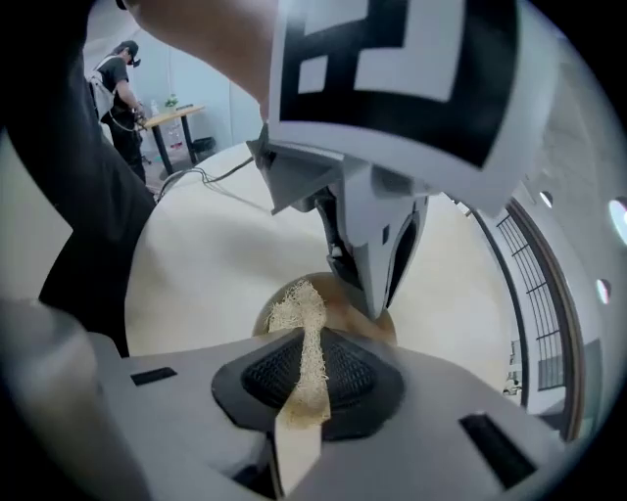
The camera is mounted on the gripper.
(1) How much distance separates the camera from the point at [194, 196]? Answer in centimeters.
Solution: The point at [194, 196] sits about 23.3 cm away.
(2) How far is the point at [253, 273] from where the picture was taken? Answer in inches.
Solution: Approximately 6.7 in.
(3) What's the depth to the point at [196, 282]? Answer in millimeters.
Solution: It's roughly 150 mm from the lens.
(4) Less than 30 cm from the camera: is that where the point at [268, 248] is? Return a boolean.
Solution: True
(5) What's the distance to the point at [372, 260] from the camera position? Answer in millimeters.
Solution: Close to 90 mm.
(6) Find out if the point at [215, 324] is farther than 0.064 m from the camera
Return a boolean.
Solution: True
